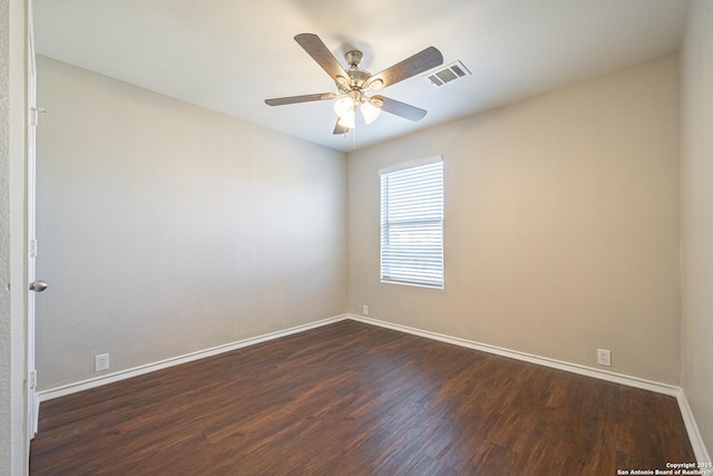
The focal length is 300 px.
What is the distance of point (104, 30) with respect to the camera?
203 cm

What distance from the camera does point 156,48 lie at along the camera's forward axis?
7.25 ft

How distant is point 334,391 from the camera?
2.40 metres

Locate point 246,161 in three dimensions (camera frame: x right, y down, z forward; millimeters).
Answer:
(-1288, -902, 3508)

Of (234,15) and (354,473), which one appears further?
(234,15)

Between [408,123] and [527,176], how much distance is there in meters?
1.44

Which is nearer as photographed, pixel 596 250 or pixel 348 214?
pixel 596 250

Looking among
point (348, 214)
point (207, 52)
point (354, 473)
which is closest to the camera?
point (354, 473)

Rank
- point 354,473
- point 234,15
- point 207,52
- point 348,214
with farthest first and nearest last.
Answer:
point 348,214 → point 207,52 → point 234,15 → point 354,473

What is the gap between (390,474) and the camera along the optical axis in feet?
5.06

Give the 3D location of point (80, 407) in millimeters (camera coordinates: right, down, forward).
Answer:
(-1998, 1227, 2166)

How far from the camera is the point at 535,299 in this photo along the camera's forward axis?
9.61 ft

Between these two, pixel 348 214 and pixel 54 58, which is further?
pixel 348 214

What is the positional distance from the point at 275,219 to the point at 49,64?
7.50ft

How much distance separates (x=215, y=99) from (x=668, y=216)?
4048 mm

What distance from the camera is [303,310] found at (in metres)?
4.09

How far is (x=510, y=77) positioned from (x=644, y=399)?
2.74 metres

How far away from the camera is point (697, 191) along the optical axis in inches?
68.5

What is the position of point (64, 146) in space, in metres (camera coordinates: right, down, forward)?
(-2.31, -0.72, 2.36)

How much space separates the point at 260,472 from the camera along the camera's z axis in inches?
61.6

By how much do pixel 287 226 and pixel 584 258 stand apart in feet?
10.5

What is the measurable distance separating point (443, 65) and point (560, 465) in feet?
8.97

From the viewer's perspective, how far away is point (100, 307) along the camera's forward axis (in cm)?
253
